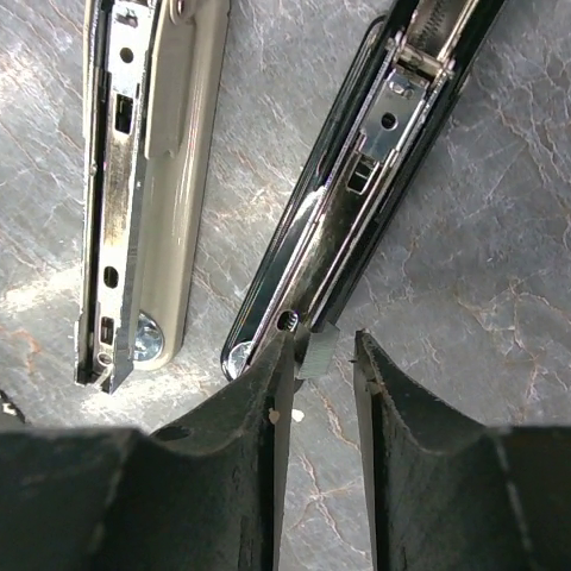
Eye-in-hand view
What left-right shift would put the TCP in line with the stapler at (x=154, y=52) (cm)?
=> 4.2 left
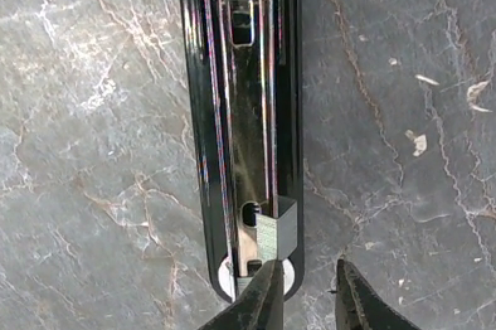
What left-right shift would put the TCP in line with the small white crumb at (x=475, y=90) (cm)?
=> 5.6 right
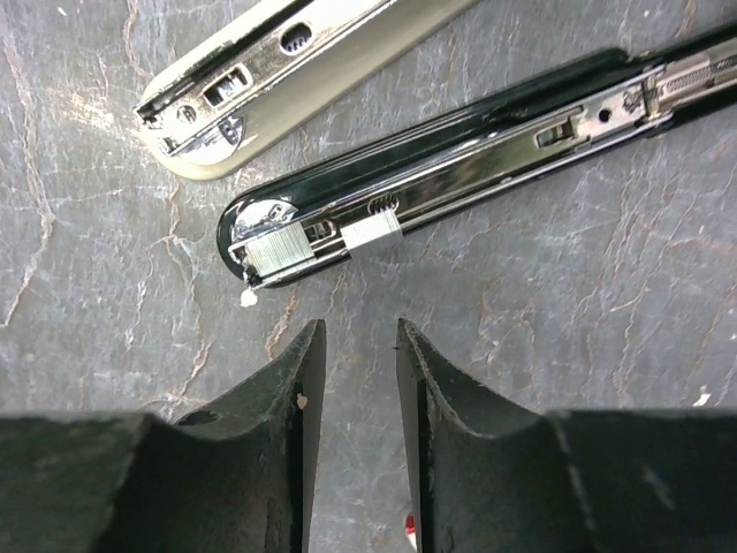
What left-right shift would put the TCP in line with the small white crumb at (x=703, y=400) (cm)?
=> 15.4 right
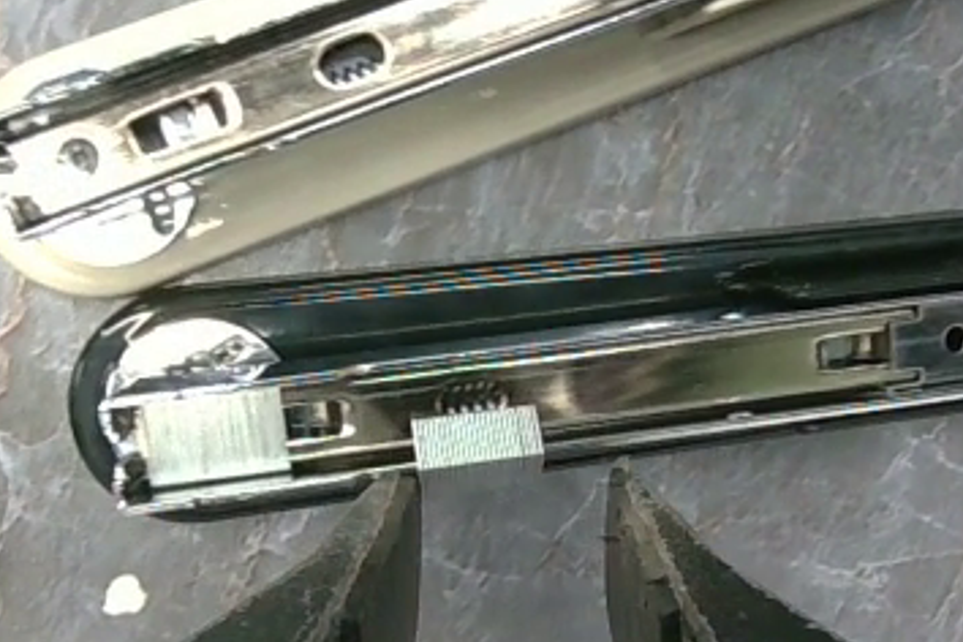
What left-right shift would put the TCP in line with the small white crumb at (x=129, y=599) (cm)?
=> 6.3 left
